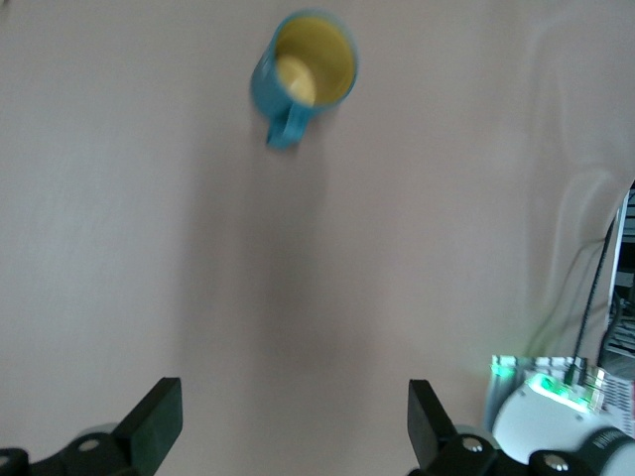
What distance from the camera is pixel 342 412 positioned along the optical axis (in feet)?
1.544

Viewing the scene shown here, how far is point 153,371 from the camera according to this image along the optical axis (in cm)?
38.3

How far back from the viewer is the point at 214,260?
15.76 inches

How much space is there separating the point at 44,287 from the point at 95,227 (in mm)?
68

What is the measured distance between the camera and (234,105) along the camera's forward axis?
0.399 meters

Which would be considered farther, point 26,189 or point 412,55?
point 412,55

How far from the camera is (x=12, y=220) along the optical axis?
1.086ft

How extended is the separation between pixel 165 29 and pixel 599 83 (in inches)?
25.91

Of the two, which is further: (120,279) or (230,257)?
(230,257)

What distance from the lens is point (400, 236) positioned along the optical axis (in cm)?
48.7

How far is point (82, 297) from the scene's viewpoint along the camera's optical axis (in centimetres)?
35.5

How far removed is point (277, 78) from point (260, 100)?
0.061m

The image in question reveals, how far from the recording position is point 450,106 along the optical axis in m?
0.507

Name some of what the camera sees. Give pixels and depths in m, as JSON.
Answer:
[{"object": "cup", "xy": [303, 74], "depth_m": 0.402}]

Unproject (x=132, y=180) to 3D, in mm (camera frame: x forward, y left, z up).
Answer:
(365, 180, 58)

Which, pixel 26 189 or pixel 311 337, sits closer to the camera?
pixel 26 189

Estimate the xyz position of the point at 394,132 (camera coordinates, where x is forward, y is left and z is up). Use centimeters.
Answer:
(47.5, -9.1, 13.6)

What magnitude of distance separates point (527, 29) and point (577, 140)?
192 mm
